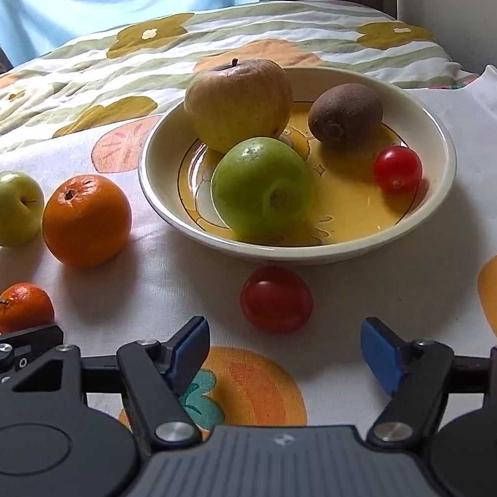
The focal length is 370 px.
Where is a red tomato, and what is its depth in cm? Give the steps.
Pixel: (276, 299)
Endpoints: (251, 275), (301, 326)
Apparent size = sqrt((301 - 251)**2 + (326 - 275)**2) = 71 px
Physical size ~ 3.3 cm
Depth = focal length * physical size / apparent size = 370 * 3.3 / 71 = 17.2 cm
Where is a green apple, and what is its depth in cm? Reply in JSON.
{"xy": [10, 201], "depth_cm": 19.5}
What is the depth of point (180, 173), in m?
0.241
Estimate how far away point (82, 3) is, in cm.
113.7
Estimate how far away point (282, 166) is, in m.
0.176
